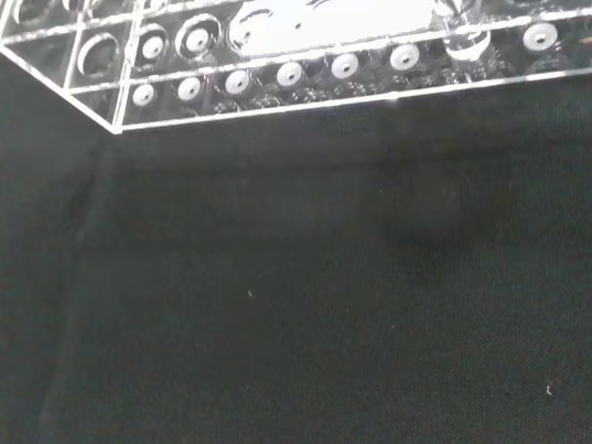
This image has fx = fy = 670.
How far off is point (249, 28) from whoever took this picture, in cm? A rough figure will do. 26 centimeters.
For this image, is the camera closer to point (55, 169) or not, when compared with point (456, 293)? No.
What is the depth value of the spot at (456, 10), in cm? A rough figure will do. 22 centimeters.
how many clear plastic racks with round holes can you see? just one
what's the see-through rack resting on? it's resting on a dark cloth.
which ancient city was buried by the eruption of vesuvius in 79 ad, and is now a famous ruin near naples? pompeii
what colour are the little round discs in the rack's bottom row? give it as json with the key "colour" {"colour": "white"}
What depth would a depth sensor at the camera report for point (117, 290), in cm? A rough figure will do. 27 centimeters.
